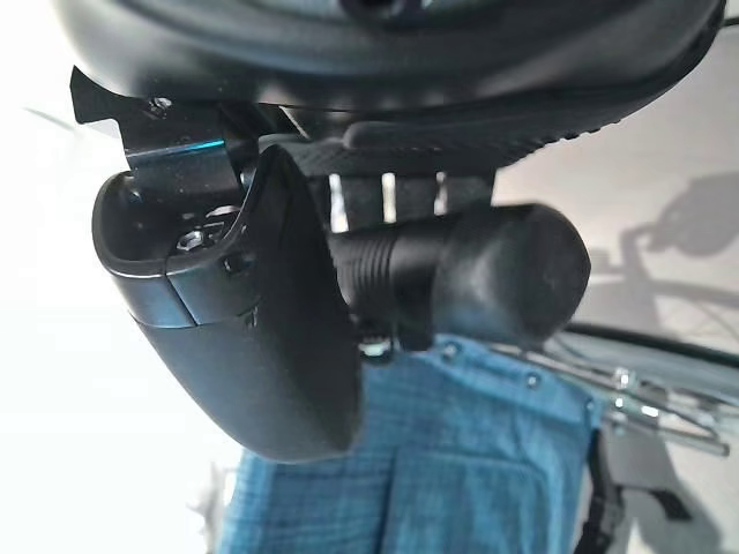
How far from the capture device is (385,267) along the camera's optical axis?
0.088 m

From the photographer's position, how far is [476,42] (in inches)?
1.65

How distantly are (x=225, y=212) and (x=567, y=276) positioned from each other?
71 mm

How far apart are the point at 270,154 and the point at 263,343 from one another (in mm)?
32

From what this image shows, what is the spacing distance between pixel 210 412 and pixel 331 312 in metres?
0.033

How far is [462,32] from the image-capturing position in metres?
0.041

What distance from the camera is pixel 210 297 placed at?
5.4 cm

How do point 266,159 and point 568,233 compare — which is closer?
point 266,159

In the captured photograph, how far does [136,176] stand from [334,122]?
1.27 inches

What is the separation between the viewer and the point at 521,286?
70 millimetres

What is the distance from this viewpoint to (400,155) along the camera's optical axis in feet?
0.237

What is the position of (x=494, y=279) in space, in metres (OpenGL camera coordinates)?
(0.025, 0.002, -0.070)

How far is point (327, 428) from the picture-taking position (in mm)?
79

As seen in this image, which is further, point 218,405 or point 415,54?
point 218,405

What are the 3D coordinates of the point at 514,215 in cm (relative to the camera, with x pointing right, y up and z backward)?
(3.1, 1.6, -7.5)

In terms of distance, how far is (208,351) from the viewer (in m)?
0.062

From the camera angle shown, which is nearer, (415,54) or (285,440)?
(415,54)

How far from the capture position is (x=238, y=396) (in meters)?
0.069

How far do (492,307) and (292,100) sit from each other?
0.170ft

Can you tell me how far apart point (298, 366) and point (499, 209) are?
55 mm

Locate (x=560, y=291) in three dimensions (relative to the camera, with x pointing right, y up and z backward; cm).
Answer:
(4.2, 0.0, -7.7)
